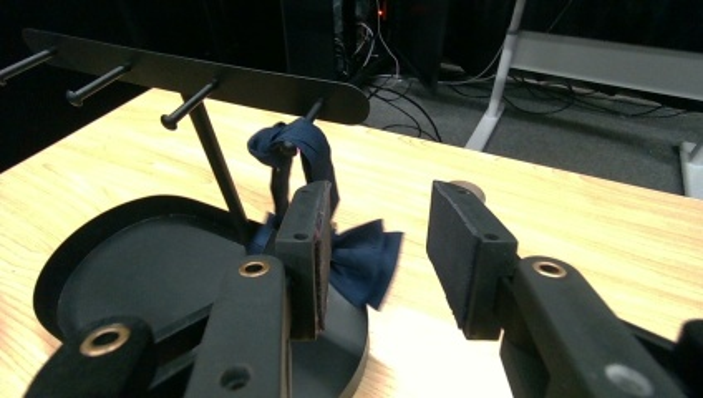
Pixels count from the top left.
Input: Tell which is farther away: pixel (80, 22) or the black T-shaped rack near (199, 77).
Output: Pixel (80, 22) is the farther one.
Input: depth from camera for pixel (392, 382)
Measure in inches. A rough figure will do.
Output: It's roughly 10 in from the lens.
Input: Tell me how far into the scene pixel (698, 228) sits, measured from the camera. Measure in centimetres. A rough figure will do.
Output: Looks like 34 cm.
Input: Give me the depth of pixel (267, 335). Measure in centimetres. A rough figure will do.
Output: It's 5 cm away.
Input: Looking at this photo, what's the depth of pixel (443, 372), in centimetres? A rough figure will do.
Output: 26 cm.
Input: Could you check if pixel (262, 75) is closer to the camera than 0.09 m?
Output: No
